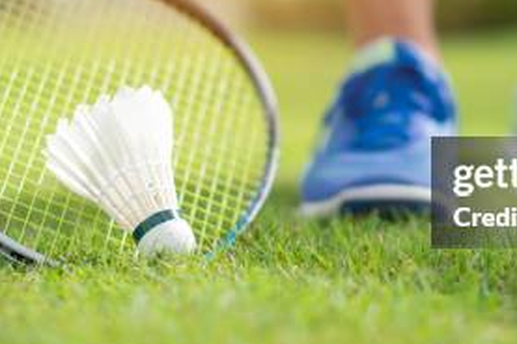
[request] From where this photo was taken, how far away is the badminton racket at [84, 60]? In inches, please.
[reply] Looks like 37.3 inches.
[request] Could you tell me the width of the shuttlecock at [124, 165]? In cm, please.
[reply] Looks like 6.1 centimetres.
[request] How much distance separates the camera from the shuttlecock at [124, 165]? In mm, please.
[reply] 821 millimetres, roughly.
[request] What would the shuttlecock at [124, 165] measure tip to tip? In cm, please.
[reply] It measures roughly 9.5 centimetres.
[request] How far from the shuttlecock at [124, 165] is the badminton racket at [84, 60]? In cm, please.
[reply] My estimate is 14.5 centimetres.
